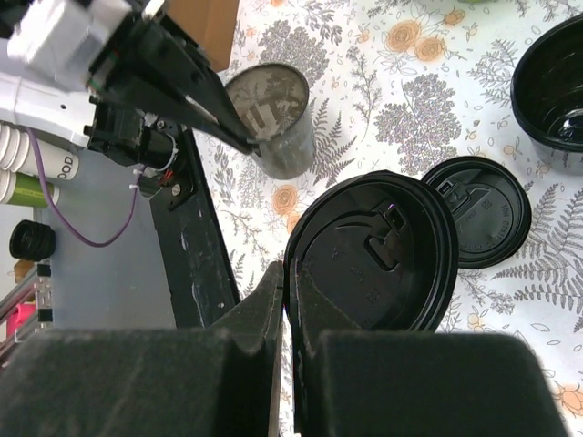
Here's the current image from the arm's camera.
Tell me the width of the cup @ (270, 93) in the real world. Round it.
~2 inches.
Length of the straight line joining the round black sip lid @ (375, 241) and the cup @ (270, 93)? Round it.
~8 inches.
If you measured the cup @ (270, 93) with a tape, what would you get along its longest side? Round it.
~4 inches.
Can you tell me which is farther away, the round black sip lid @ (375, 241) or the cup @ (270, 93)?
The cup.
